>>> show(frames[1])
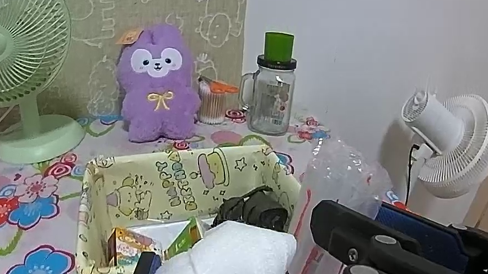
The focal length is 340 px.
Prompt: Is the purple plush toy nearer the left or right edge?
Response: left

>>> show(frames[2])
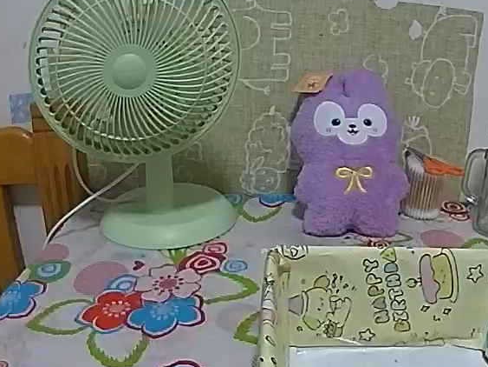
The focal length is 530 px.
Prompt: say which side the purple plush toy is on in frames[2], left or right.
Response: right

